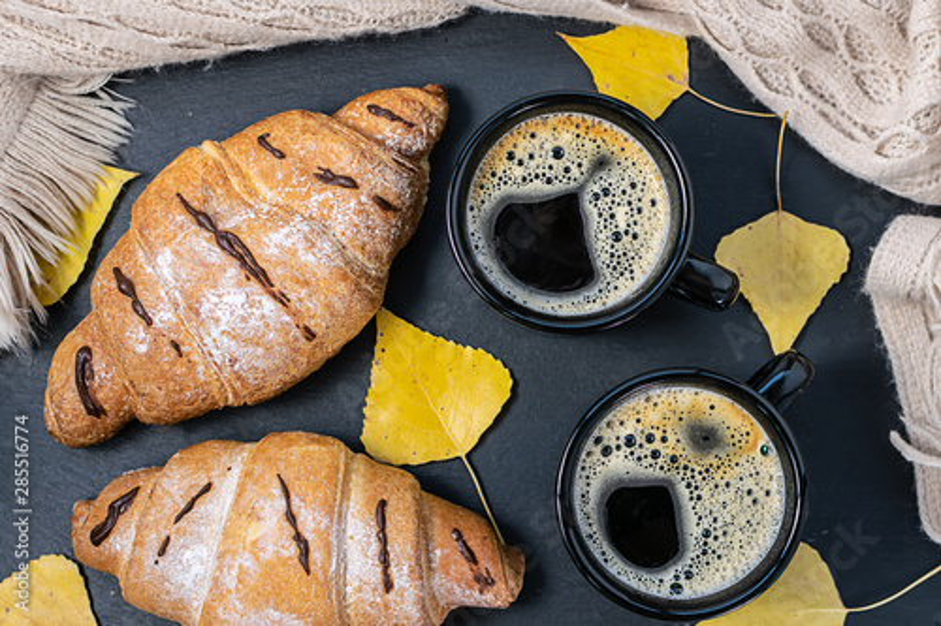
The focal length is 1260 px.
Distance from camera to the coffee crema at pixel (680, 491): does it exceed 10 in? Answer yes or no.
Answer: Yes
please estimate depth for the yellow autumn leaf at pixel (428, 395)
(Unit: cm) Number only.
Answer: 45.5
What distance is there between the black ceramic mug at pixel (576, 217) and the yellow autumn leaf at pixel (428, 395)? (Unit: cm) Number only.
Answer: 8.6
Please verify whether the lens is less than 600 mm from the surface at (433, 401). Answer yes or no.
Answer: Yes
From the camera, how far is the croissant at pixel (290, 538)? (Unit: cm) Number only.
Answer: 41.7
